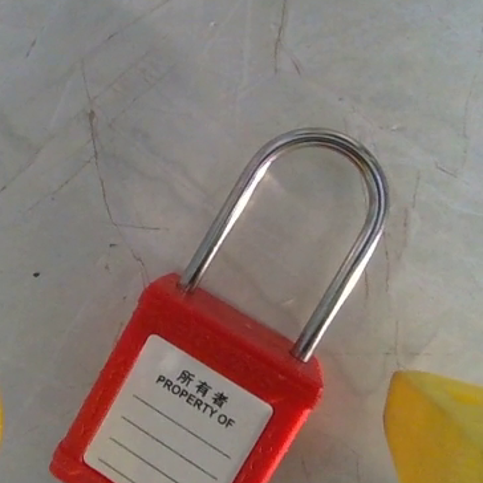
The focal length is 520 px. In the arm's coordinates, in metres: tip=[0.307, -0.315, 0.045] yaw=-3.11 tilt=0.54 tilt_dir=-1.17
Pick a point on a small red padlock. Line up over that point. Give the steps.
Small red padlock: pixel (201, 398)
Where the gripper would land: (199, 391)
Offset right in the picture ≈ 0.000 m
Offset up in the picture ≈ -0.001 m
Picture right, in the arm's axes = (cos(yaw), sin(yaw)) = (cos(-3.11), sin(-3.11)) = (-1.000, -0.032)
Picture up, in the arm's axes = (-sin(yaw), cos(yaw)) = (0.032, -1.000)
Move = offset right · picture right + offset up · picture up = 0.000 · (-1.000, -0.032) + (-0.001) · (0.032, -1.000) = (0.000, 0.001) m
Target = tip + move = (0.307, -0.315) + (0.000, 0.001) = (0.307, -0.314) m
Length of the move = √(0.000² + 0.001²) = 0.001 m
Lined up before the move (within 0.02 m)? 0.001 < 0.02, so yes
